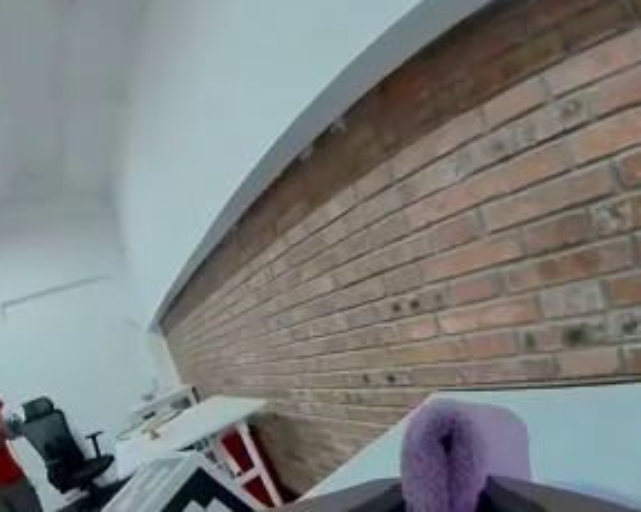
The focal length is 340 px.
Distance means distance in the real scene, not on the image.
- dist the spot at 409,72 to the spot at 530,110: 10.8 in
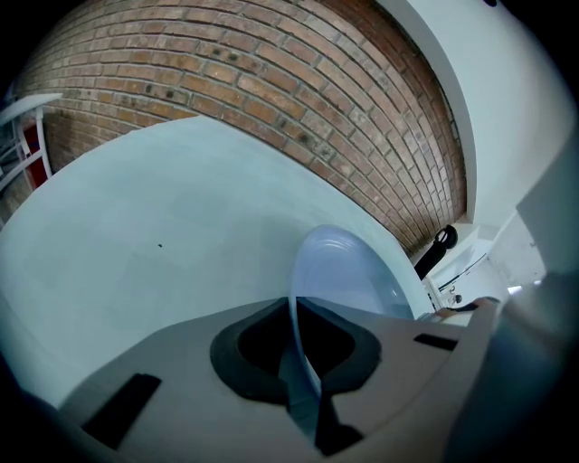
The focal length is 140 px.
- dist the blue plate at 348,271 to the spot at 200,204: 7.9 in
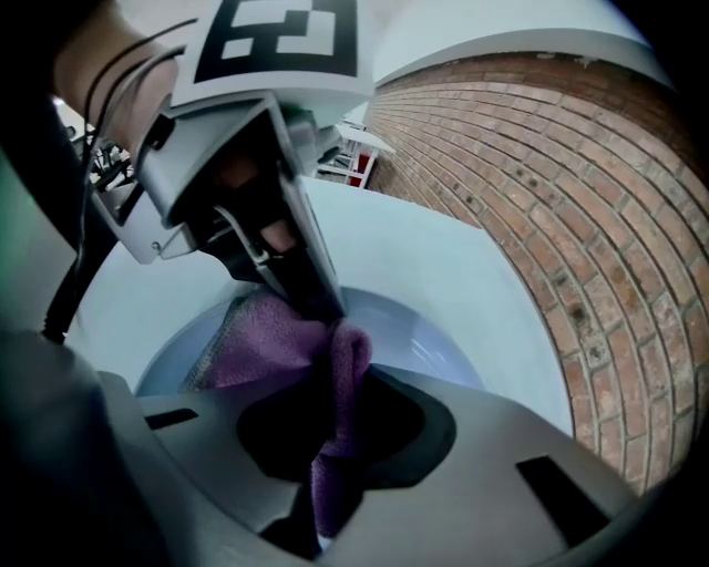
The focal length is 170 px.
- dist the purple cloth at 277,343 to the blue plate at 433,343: 4.7 in
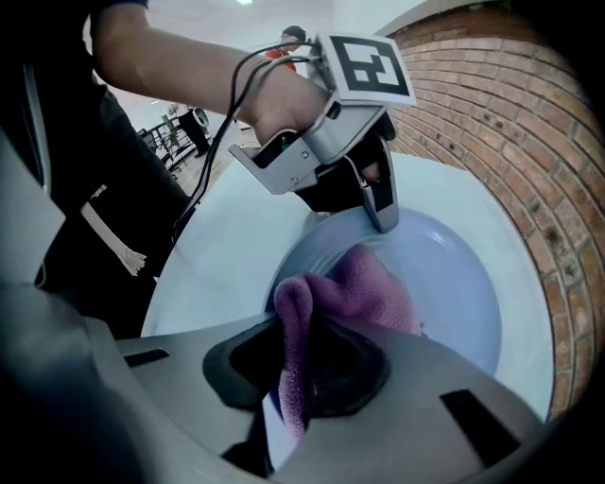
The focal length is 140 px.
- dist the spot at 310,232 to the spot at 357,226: 2.3 in
